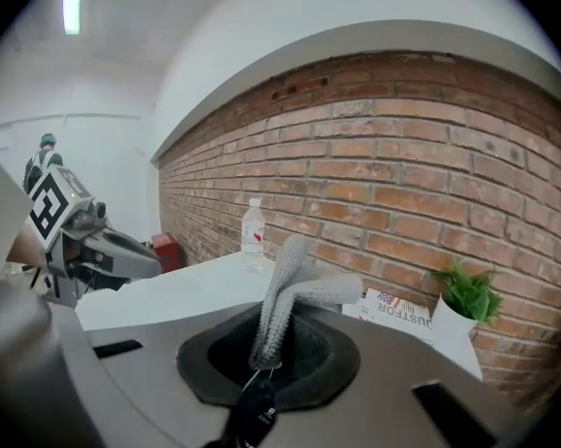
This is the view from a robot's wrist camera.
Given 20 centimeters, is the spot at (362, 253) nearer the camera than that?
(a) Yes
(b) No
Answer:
(b) No
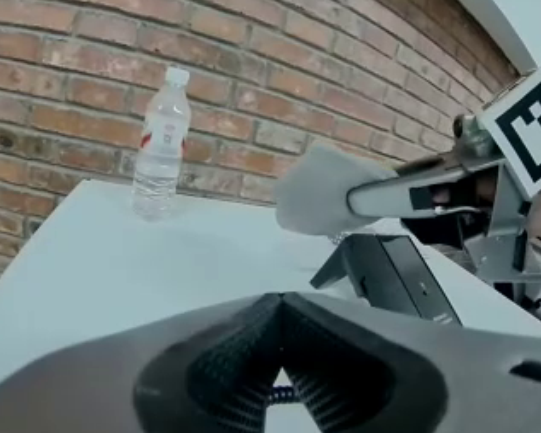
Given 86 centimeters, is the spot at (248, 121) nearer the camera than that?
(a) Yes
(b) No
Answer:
(a) Yes
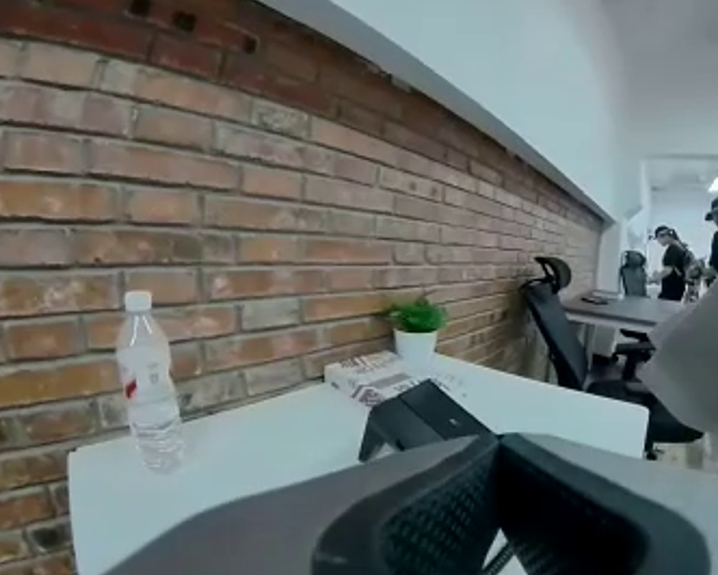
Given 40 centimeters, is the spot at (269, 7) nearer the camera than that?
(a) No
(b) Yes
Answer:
(a) No
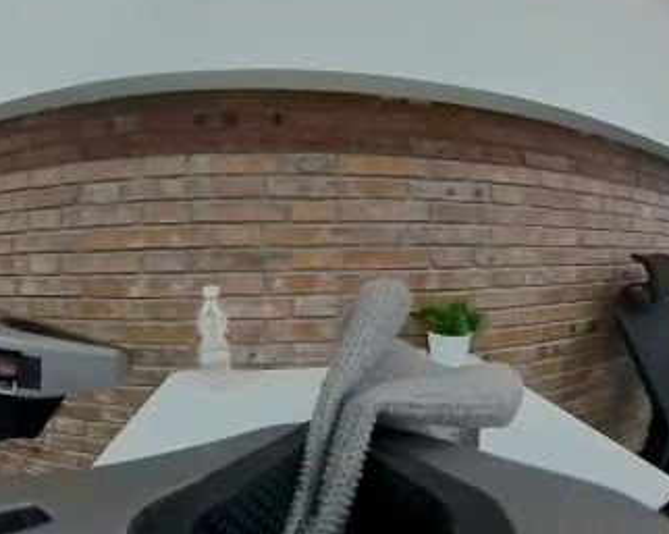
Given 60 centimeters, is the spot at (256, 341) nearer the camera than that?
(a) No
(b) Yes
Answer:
(a) No
